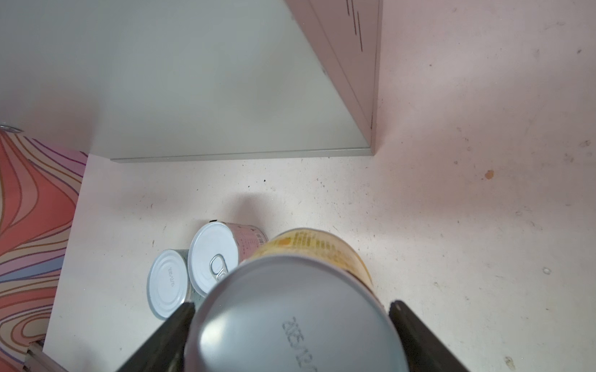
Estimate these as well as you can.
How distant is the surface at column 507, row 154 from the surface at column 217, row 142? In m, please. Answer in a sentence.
A straight line from the surface at column 217, row 142 to the surface at column 507, row 154 would be 0.295 m long.
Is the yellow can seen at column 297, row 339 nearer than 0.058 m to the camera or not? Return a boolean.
false
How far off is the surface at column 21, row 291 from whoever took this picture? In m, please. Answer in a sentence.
The distance from the camera to the surface at column 21, row 291 is 0.533 m.
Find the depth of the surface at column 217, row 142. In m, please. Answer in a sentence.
The surface at column 217, row 142 lies at roughly 0.298 m from the camera.
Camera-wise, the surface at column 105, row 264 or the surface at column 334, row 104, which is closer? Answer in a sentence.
For the surface at column 105, row 264 versus the surface at column 334, row 104, closer to the camera is the surface at column 334, row 104.
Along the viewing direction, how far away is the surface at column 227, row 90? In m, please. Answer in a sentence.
In camera coordinates, the surface at column 227, row 90 has a depth of 0.168 m.
